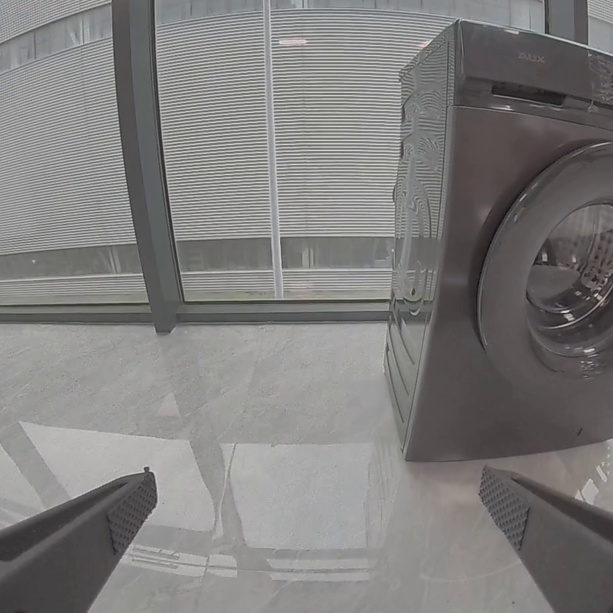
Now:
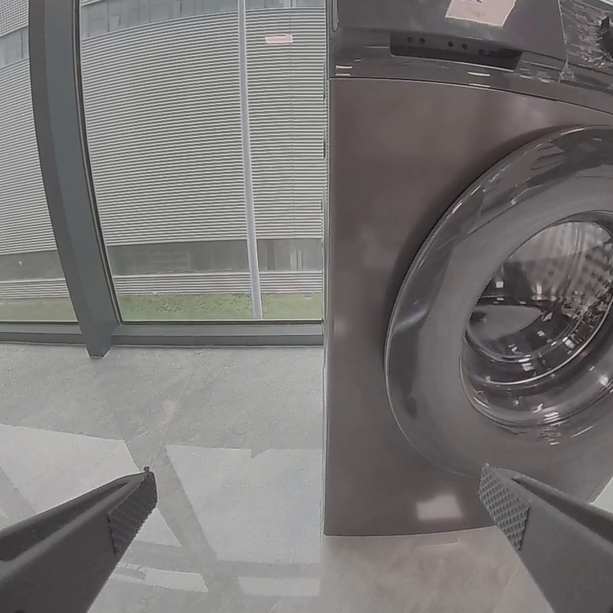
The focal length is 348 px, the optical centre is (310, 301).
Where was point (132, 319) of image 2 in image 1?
[194, 299]
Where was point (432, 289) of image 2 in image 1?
[509, 244]
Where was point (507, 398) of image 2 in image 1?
[547, 338]
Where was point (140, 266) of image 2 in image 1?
[206, 250]
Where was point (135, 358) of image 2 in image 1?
[201, 333]
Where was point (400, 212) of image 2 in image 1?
[488, 195]
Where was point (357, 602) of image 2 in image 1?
[436, 515]
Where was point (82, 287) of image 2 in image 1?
[156, 265]
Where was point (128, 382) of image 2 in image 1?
[199, 353]
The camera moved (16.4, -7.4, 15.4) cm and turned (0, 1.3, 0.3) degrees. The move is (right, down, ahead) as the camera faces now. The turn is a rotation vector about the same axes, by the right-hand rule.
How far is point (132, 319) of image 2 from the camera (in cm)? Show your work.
In image 1: (194, 299)
Lens distortion: too large to triangulate
Depth by eye ≈ 124.9 cm
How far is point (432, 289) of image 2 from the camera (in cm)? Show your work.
In image 1: (509, 244)
Lens distortion: too large to triangulate
Depth by eye ≈ 31.2 cm
